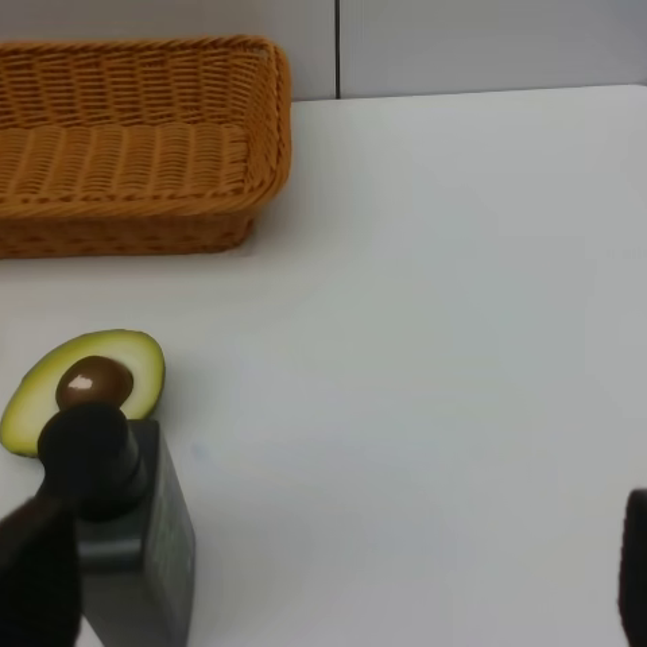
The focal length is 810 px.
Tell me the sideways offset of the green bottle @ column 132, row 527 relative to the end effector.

Left 0.075m.

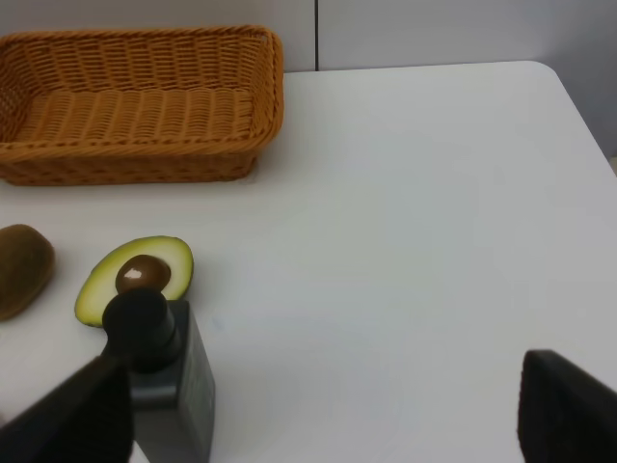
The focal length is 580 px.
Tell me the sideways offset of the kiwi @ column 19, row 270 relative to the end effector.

Left 0.226m.

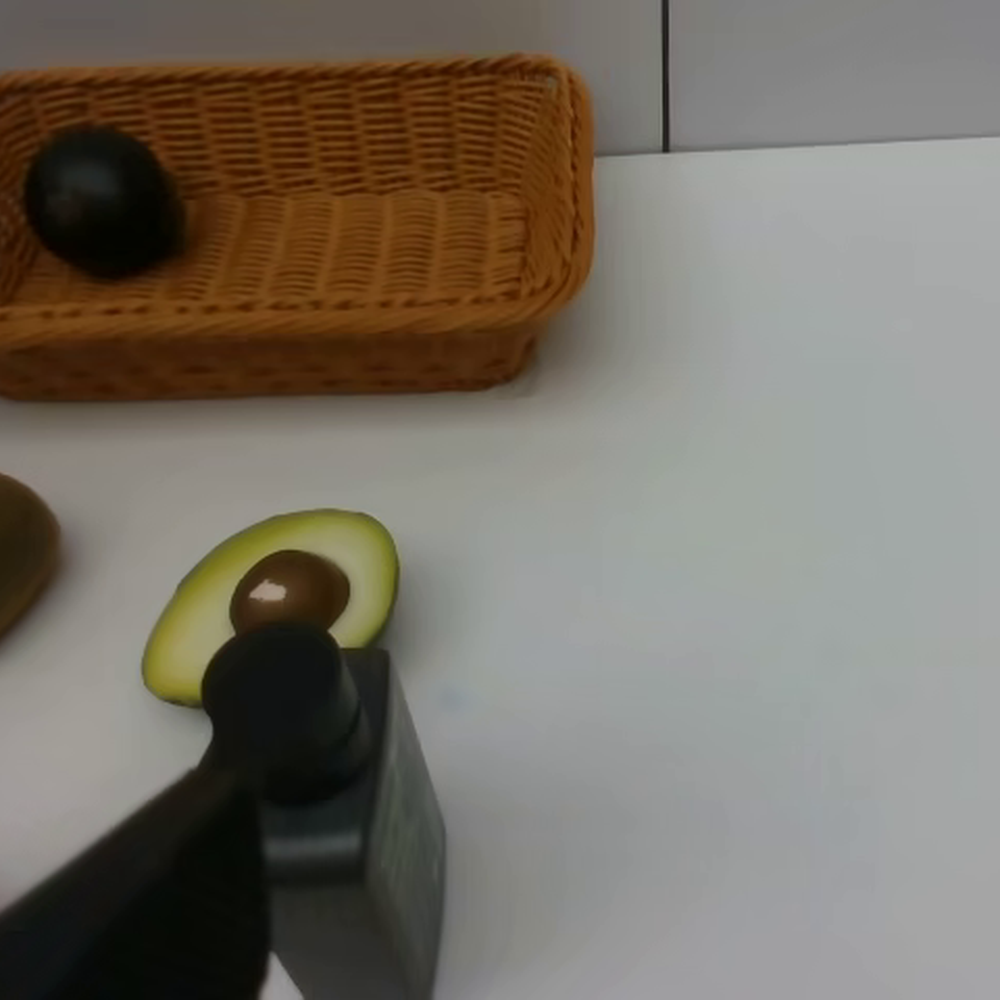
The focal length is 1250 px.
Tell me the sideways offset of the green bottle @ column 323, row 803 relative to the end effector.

Left 0.082m.

